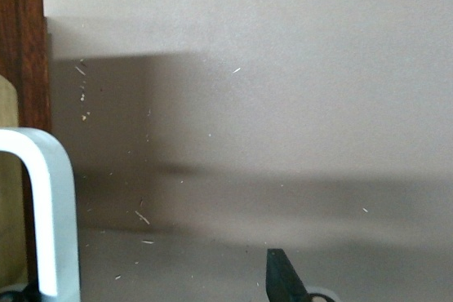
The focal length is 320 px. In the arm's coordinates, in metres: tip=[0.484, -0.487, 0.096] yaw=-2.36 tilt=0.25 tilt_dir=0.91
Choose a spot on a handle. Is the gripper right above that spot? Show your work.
Handle: at (45, 219)
Spot straight below the gripper: (214, 196)
Offset right in the image ≈ -0.025 m
Offset up in the image ≈ 0.043 m (measured parallel to the ground, though from here the point appears below the landing spot)
Image right, in the arm's axes = (cos(yaw), sin(yaw)) = (cos(-2.36), sin(-2.36)) = (-0.710, -0.704)
Image up, in the arm's axes = (-sin(yaw), cos(yaw)) = (0.704, -0.710)
Move = offset right × image right + offset up × image up = -0.025 × (-0.710, -0.704) + 0.043 × (0.704, -0.710) = (0.048, -0.013) m
Target = tip + move = (0.484, -0.487) + (0.048, -0.013) = (0.532, -0.500) m
Length of the move = √(0.048² + (-0.013)²) = 0.050 m
Lined up (within 0.02 m)? 0.050 ≥ 0.02, so no
